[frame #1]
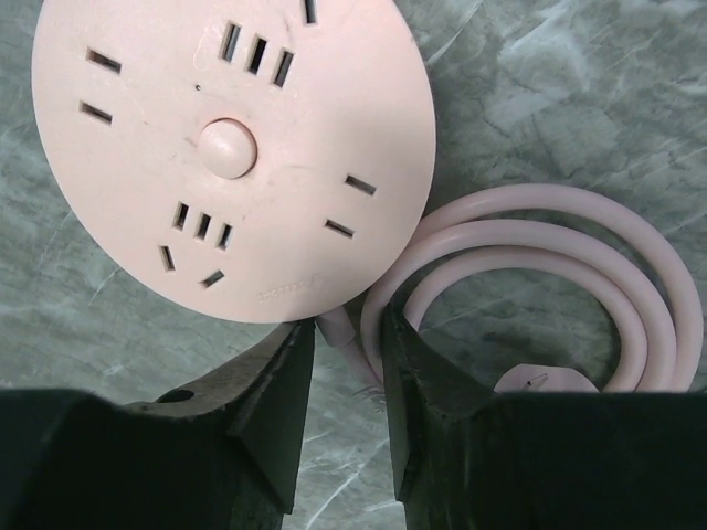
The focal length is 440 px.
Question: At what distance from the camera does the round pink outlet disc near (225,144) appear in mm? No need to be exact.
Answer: 105 mm.

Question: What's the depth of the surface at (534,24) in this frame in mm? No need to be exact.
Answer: 111 mm.

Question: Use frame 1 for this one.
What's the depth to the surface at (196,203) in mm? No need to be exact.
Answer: 115 mm.

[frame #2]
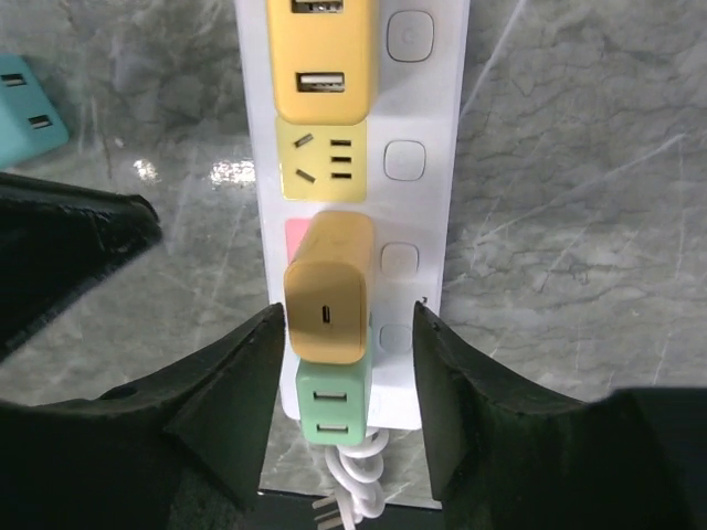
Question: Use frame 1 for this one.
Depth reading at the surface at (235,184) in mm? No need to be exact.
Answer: 111 mm.

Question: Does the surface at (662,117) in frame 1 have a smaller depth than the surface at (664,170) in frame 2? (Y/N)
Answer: Y.

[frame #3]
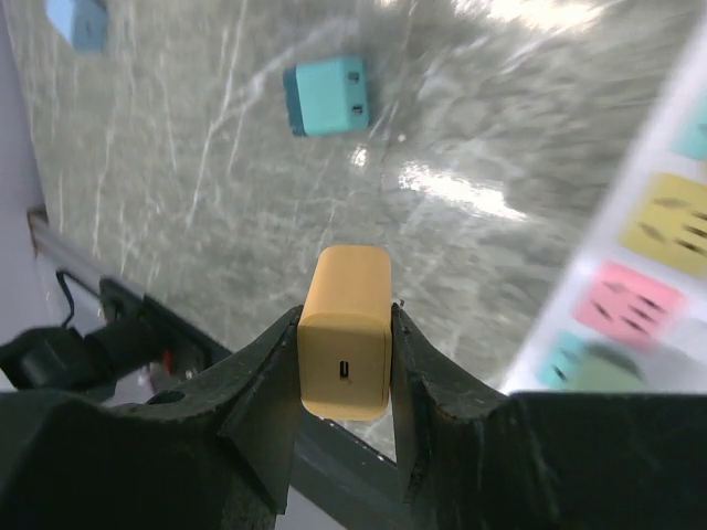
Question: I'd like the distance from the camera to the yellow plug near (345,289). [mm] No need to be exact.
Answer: 131 mm.

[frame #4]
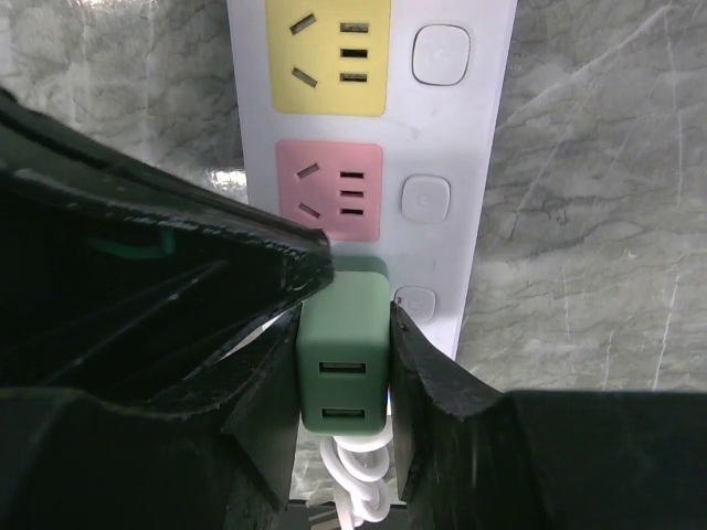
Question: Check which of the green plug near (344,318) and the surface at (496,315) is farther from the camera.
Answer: The surface at (496,315).

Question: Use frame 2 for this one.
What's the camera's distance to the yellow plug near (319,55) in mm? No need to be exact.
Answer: 107 mm.

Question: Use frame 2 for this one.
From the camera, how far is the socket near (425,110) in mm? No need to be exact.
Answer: 152 mm.

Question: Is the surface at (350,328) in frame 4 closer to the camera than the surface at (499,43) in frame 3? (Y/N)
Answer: Y.

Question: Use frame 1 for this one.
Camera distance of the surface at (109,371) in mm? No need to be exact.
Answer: 183 mm.

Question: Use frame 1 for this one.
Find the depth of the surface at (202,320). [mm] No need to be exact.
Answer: 165 mm.

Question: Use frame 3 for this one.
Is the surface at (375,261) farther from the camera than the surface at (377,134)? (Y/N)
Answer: N.

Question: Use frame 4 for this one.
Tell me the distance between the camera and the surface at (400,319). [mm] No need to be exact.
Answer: 127 mm.

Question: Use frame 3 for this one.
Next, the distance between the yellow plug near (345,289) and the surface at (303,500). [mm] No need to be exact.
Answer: 69 mm.

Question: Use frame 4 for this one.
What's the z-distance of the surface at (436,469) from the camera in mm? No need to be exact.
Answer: 60 mm.

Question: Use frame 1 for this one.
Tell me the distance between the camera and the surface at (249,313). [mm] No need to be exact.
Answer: 129 mm.

